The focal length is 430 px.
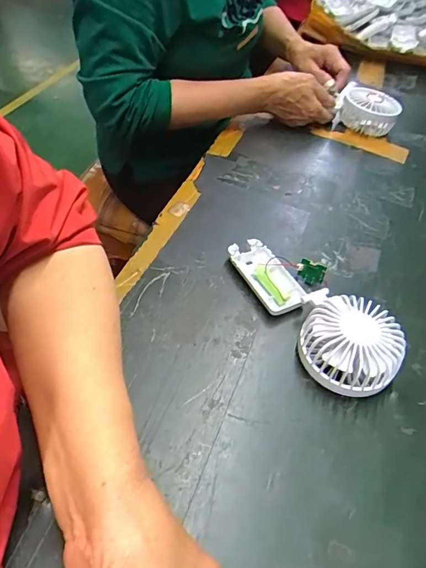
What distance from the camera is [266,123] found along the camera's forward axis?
64.0 centimetres

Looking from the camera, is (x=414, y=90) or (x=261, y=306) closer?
(x=261, y=306)

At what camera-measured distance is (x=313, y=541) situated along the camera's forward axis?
297 mm

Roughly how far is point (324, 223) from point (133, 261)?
0.232 m

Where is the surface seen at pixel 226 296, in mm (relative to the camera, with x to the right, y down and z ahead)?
(14, 13, 432)

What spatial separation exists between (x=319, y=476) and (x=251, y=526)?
64 mm

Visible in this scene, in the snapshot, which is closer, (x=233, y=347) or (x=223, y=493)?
(x=223, y=493)

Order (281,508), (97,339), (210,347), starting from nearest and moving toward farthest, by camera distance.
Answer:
(97,339) < (281,508) < (210,347)

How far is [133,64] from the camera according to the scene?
0.538 meters

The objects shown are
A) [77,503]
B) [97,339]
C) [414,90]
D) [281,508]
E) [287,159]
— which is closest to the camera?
[77,503]

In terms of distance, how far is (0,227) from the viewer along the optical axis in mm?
247

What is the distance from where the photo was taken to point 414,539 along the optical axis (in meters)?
0.306

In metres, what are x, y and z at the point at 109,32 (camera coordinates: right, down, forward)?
(-0.124, -0.302, 0.518)

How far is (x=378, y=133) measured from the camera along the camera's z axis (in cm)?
64.0

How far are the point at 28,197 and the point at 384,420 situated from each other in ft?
1.057

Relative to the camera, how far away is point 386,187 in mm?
566

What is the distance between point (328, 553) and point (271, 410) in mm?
106

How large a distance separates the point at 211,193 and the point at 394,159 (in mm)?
279

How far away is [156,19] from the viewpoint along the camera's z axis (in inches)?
21.39

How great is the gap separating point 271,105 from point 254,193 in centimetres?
15.0

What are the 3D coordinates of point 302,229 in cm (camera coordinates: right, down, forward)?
(10.4, -6.4, 50.5)

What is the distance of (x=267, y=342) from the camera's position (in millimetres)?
400

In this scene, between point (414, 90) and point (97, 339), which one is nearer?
point (97, 339)
